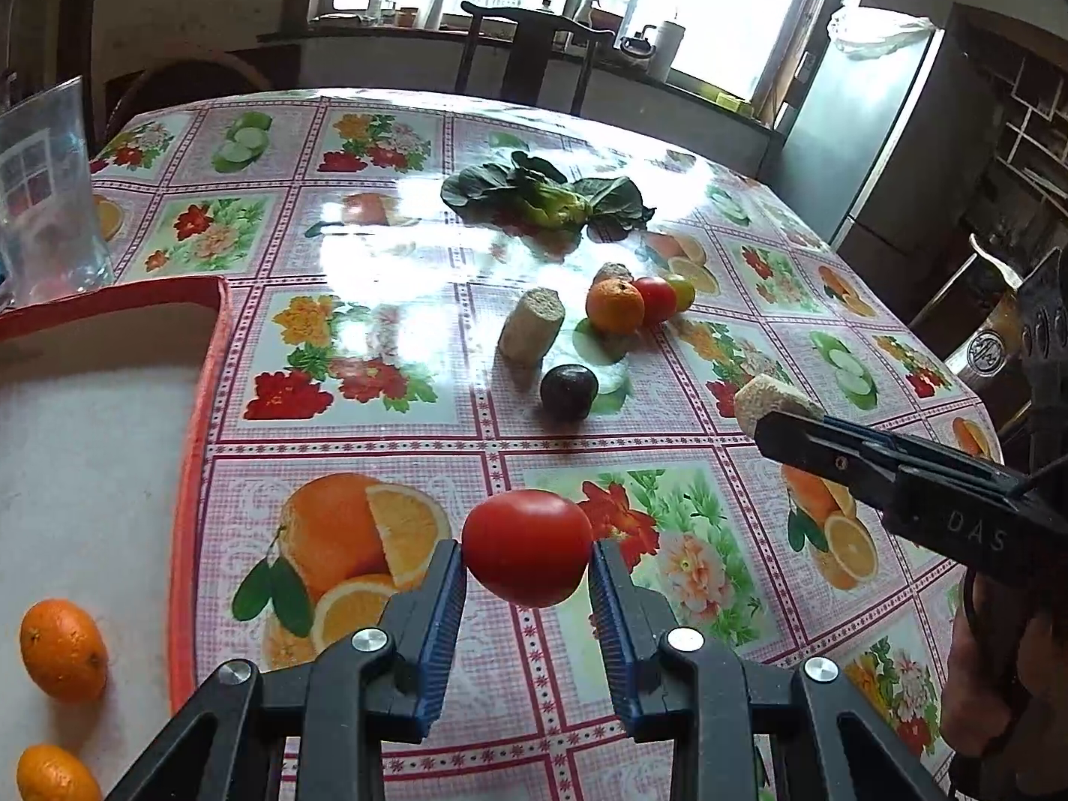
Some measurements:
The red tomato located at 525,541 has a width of 32mm.
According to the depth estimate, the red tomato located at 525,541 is 107mm from the camera.
